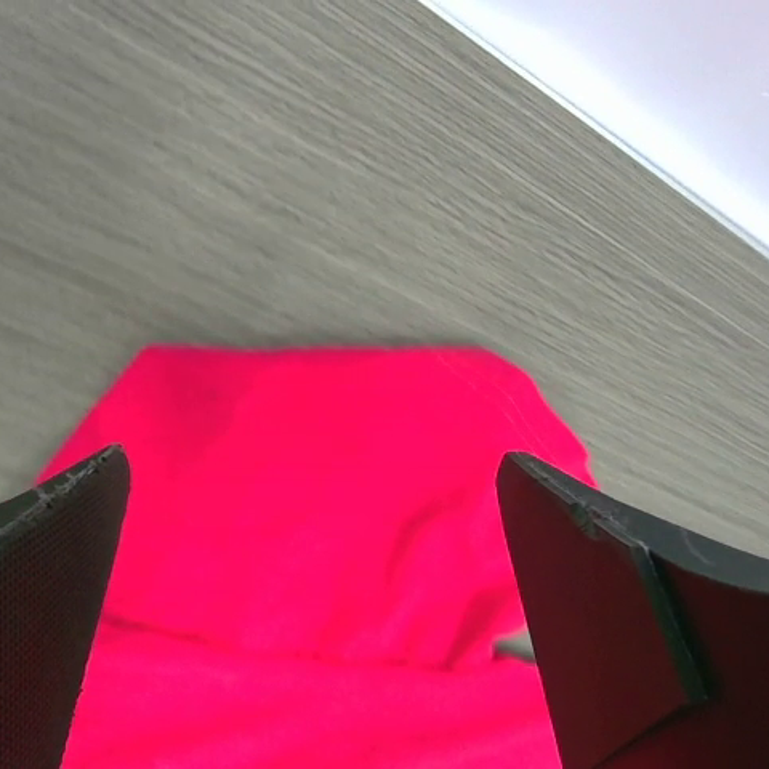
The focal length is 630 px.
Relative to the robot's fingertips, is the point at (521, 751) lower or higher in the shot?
Lower.
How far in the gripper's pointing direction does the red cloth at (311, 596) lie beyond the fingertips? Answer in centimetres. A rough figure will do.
1 cm.
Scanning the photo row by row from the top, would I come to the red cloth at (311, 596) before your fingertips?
No.
